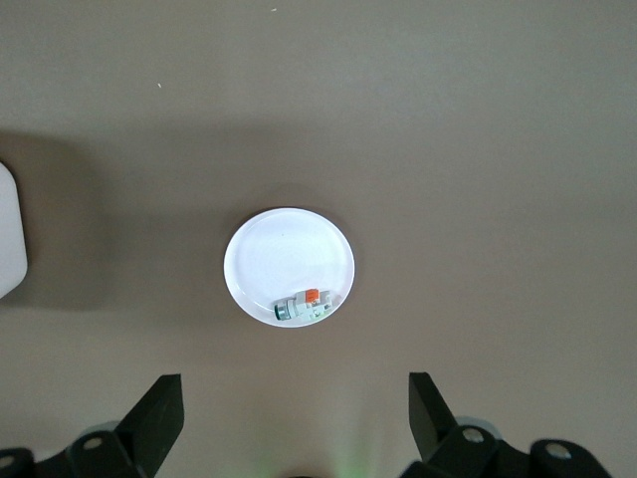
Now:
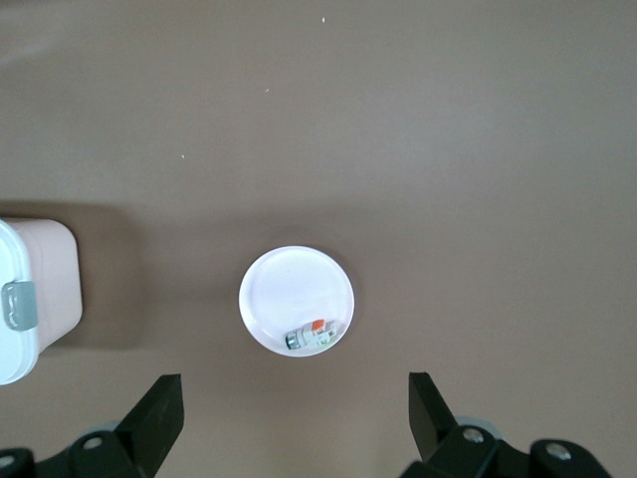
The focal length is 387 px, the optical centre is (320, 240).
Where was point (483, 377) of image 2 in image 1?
[474, 353]
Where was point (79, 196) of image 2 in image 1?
[16, 123]
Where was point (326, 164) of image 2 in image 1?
[339, 113]
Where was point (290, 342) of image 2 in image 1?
[279, 312]
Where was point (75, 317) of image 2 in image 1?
[18, 274]
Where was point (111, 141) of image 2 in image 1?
[60, 53]
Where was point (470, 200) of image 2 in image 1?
[494, 171]
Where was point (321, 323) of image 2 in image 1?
[316, 293]
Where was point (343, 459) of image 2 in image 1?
[324, 425]
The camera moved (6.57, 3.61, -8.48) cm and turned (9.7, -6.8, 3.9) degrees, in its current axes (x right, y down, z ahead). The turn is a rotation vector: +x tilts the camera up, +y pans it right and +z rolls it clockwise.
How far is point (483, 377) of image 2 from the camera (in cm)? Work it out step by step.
Match in image 1: (474, 353)
Lens distortion: small
Without the rotation = (474, 353) rotated by (-9.7, 6.8, -3.9) degrees = (554, 424)
Disparity in x = 554 - 483 = 71 px
Pixels from centre = 554 - 320 = 234 px
Depth = (focal length * move right - pixels from centre * move ahead) / disparity = (387 * 6.57 - 234 * (-8.48)) / 71 = (2542.59 - (-1984.32)) / 71 = 4526.91 / 71 = 63.8 cm
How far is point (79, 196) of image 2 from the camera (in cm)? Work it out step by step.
Match in image 1: (16, 123)
Lens distortion: small
Without the rotation = (16, 123) rotated by (-9.7, 6.8, -3.9) degrees = (87, 215)
Disparity in y = 215 - 196 = 19 px
Pixels from centre = 215 - 240 = -25 px
Depth = (focal length * move down - pixels from centre * move ahead) / disparity = (387 * 3.61 - (-25) * (-8.48)) / 19 = (1397.07 - 212) / 19 = 1185.07 / 19 = 62.4 cm
